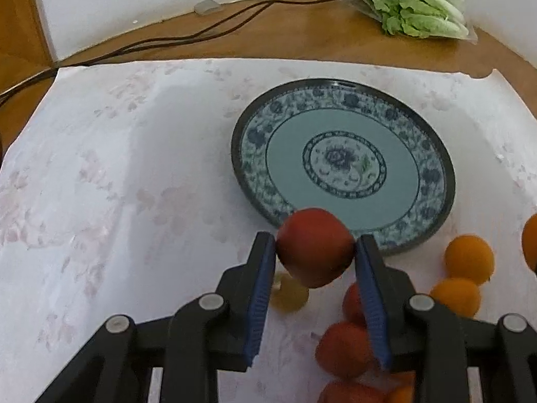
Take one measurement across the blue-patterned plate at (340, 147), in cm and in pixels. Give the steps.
Actual size ≈ 17.6 cm
Opposite edges: (233, 134), (455, 189)
Size in the image = √((455 − 233)² + (189 − 134)²) = 229 px
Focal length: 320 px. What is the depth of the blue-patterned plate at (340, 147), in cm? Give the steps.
Depth = focal length × actual size ÷ size in the image = 320 × 17.6 ÷ 229 = 24.6 cm
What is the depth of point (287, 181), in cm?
22.6
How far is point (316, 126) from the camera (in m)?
0.268
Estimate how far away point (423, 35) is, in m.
0.449
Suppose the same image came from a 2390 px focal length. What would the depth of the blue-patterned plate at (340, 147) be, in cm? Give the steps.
Depth = focal length × actual size ÷ size in the image = 2390 × 17.6 ÷ 229 = 183.7 cm
